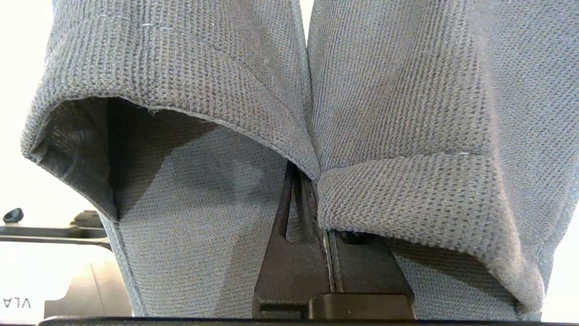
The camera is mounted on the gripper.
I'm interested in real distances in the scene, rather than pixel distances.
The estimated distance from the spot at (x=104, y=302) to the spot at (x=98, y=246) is 2.6 in.
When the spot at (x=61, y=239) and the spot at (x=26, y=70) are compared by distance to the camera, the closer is the spot at (x=61, y=239).
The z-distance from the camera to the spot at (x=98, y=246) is 12.8 in.
